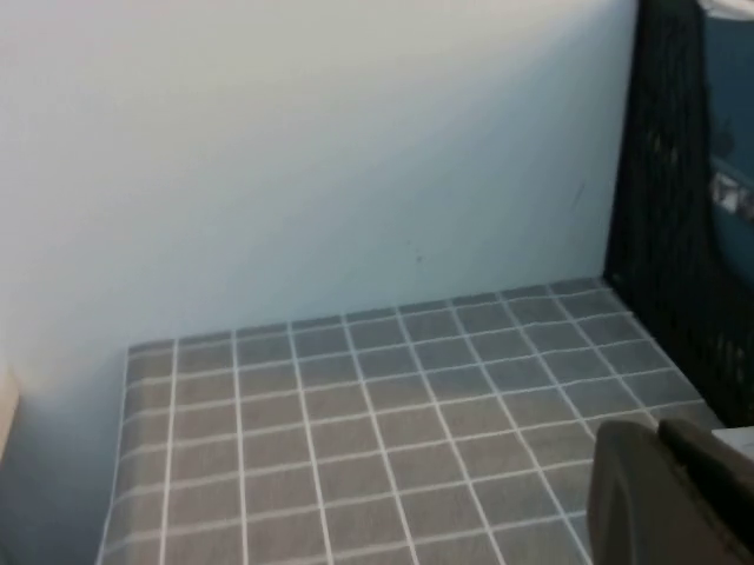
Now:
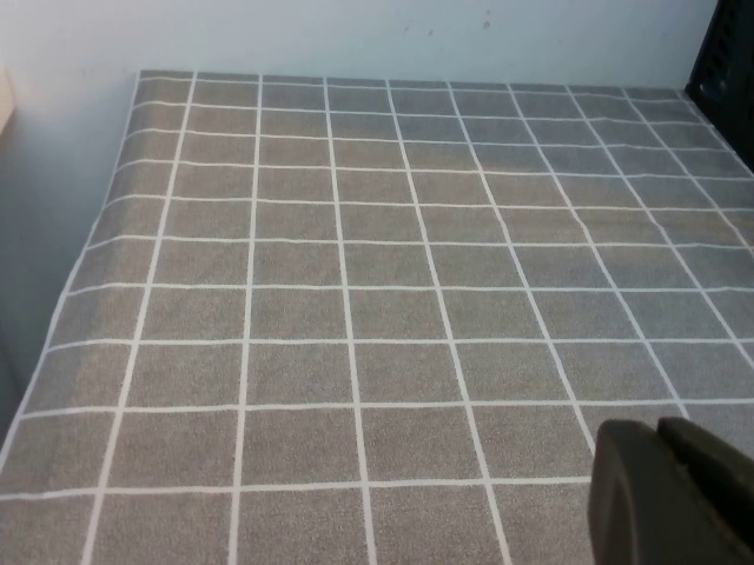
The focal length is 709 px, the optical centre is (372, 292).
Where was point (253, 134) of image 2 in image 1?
[234, 399]
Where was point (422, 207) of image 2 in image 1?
[388, 453]
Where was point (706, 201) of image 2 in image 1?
[633, 402]
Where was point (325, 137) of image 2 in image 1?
[296, 389]
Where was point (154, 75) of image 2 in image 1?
[141, 351]
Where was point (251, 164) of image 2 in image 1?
[235, 433]
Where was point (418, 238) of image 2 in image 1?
[388, 488]
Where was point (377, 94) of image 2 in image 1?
[337, 333]
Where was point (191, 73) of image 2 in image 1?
[172, 341]
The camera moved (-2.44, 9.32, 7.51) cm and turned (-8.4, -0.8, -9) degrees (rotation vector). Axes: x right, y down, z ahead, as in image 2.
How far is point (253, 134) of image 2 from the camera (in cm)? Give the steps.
In image 1: (234, 399)
Lens distortion: small
With the camera's turn undone = (234, 399) rotated by (8.4, 0.8, 9) degrees = (239, 273)
Parallax in y = 273 − 134 = 139 px
Pixels from centre = 273 − 292 = -19 px
Depth = (focal length × move down − pixels from centre × move ahead) / parallax = (709 × 9.32 − (-19) × 7.51) / 139 = (6607.88 − (-142.69)) / 139 = 6750.57 / 139 = 48.6 cm
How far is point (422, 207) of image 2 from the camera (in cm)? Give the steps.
In image 1: (388, 453)
Lens distortion: small
With the camera's turn undone = (388, 453) rotated by (8.4, 0.8, 9) degrees = (381, 348)
Parallax in y = 348 − 207 = 141 px
Pixels from centre = 348 − 292 = 56 px
Depth = (focal length × move down − pixels from centre × move ahead) / parallax = (709 × 9.32 − 56 × 7.51) / 141 = (6607.88 − 420.56) / 141 = 6187.32 / 141 = 43.9 cm
